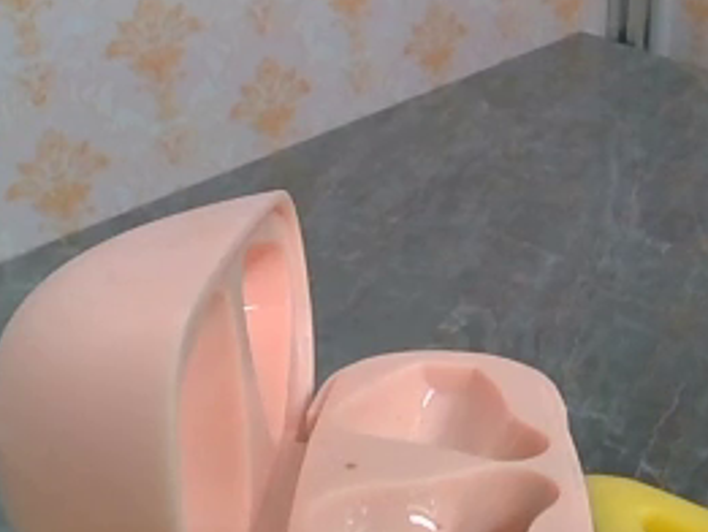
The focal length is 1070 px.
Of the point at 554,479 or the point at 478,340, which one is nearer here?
the point at 554,479

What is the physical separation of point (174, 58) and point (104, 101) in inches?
1.92

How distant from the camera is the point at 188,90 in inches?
25.01

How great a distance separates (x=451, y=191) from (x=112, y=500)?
0.577 m

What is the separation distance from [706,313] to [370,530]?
47.4cm

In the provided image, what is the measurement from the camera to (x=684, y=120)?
692mm

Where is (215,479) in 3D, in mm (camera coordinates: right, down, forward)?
(-9, 13, 69)

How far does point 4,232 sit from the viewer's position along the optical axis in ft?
1.956

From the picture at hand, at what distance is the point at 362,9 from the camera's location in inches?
27.27

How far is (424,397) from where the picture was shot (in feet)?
0.301

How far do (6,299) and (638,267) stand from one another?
0.328m

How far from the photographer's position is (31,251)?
1.999 feet

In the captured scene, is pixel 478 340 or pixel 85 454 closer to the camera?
pixel 85 454

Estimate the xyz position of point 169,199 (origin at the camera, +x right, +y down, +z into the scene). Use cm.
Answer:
(-11.0, -4.1, 64.8)

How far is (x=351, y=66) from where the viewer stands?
0.707 metres

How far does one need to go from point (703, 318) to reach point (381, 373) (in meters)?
0.449

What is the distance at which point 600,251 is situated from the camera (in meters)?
0.567

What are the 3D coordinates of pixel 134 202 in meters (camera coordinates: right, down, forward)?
(-0.129, -0.039, 0.641)

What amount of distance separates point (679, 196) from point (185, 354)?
0.580m

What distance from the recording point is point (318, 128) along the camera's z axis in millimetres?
711

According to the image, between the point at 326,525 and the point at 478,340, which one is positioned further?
the point at 478,340
